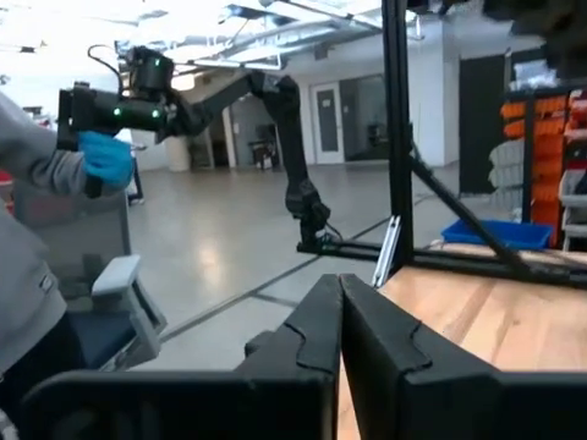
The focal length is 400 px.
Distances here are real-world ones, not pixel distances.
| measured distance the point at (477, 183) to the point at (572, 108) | 2.03 meters. |
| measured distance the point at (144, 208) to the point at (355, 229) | 3.43 meters. |
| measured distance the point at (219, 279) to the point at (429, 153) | 3.54 meters. |
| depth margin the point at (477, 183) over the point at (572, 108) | 1.97 meters. |
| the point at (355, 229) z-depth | 3.63 meters. |
